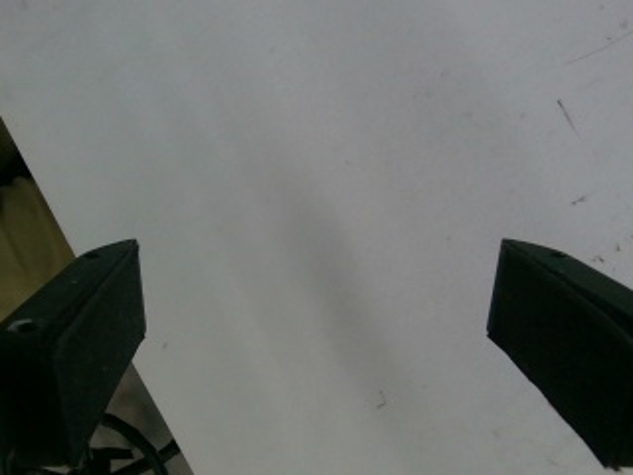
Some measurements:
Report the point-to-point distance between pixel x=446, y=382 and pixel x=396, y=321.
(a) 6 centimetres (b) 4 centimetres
(b)
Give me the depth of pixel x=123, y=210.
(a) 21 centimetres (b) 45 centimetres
(a)
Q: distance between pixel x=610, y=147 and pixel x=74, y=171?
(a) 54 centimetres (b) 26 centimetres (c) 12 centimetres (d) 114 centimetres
(b)
